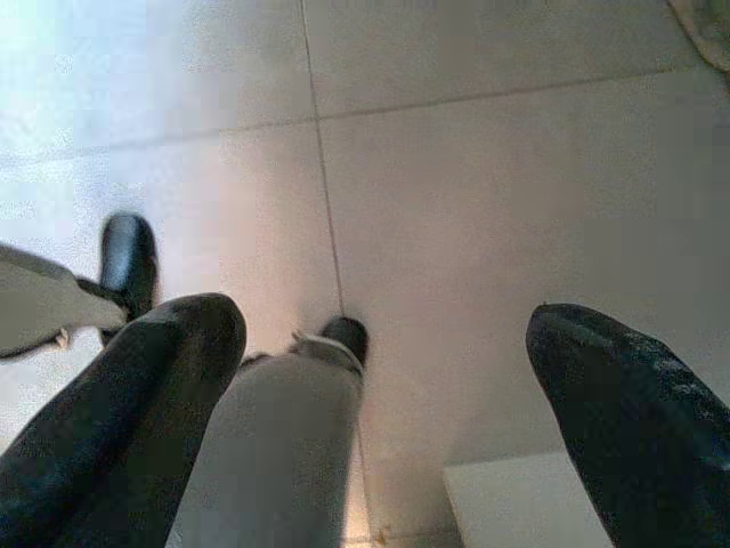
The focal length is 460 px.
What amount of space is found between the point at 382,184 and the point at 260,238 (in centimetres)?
17.1

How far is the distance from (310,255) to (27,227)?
38.1 centimetres

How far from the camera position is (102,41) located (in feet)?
1.929

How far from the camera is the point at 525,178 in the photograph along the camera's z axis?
0.582m

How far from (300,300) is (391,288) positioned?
120mm

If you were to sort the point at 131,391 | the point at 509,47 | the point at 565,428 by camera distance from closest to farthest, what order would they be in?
the point at 131,391 < the point at 565,428 < the point at 509,47

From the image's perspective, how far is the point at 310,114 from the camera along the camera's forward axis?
58.4cm

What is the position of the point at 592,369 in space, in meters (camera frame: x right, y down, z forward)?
(0.038, 0.017, 0.077)

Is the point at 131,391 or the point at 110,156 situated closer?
the point at 131,391

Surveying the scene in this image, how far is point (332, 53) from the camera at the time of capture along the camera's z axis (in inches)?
22.70

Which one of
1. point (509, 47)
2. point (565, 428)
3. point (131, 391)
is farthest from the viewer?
point (509, 47)

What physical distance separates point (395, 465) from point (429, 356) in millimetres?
165

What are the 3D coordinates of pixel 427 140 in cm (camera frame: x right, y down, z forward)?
(7.7, -16.0, 58.0)

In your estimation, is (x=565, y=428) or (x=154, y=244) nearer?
(x=565, y=428)

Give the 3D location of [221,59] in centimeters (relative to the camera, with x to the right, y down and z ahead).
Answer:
(-18.3, -26.6, 58.7)

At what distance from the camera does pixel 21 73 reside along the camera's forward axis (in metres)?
0.600

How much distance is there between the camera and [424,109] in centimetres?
57.7

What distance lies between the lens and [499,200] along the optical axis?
1.923ft

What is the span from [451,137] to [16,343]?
19.36 inches

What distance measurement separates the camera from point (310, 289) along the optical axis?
0.604 meters

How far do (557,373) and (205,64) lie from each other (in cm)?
62.1

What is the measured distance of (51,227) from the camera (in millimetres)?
611

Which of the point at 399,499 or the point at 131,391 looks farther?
the point at 399,499
